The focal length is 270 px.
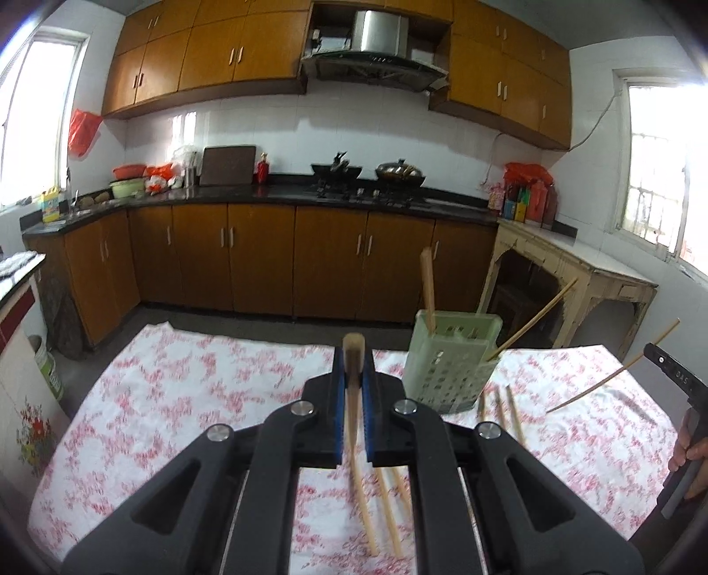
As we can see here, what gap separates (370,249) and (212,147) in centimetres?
138.8

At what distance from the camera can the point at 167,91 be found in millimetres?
1096

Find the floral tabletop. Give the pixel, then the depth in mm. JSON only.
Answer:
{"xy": [199, 389], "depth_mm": 346}

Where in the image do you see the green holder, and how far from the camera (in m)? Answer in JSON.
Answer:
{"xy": [447, 368], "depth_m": 0.324}

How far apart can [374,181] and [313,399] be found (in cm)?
188.8

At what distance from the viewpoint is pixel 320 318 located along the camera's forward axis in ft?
5.637

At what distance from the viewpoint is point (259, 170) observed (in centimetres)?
167.2

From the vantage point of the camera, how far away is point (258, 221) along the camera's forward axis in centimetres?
134.8

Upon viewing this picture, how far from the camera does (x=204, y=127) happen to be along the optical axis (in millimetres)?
1548

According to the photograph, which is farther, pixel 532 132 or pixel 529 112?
pixel 532 132

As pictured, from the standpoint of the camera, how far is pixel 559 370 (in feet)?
1.529

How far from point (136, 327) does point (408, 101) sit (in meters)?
2.400

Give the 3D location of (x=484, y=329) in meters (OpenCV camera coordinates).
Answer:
(0.196, 0.060, 0.369)

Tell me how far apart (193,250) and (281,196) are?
610mm

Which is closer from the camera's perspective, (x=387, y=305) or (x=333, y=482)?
(x=333, y=482)

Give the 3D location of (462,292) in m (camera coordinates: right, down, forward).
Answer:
(0.694, 0.021, 1.628)

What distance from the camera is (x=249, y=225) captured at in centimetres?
135.4

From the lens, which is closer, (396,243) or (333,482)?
(333,482)

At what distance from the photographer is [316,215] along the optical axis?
4.471 feet
